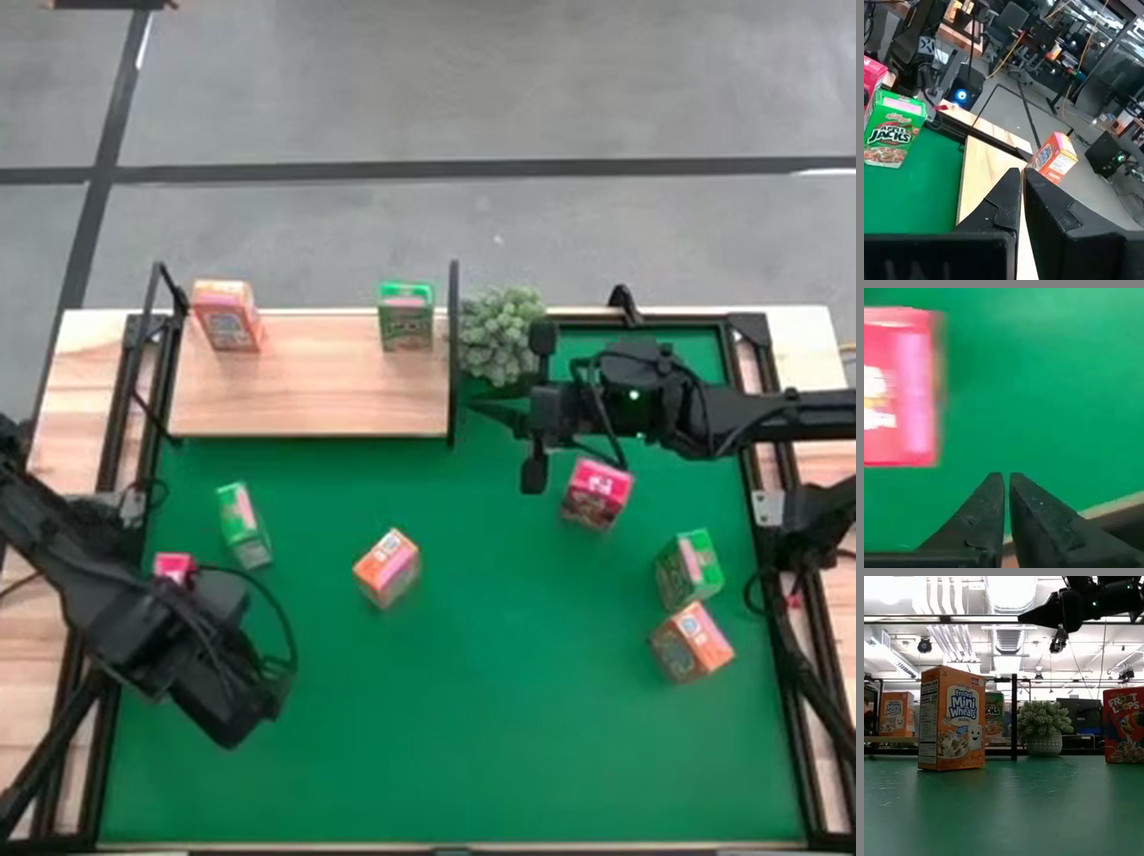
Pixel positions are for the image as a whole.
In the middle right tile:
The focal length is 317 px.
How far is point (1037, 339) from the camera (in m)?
0.261
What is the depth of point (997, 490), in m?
0.089
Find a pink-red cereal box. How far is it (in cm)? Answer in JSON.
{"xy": [880, 384], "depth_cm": 14.1}
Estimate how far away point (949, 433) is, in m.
0.286
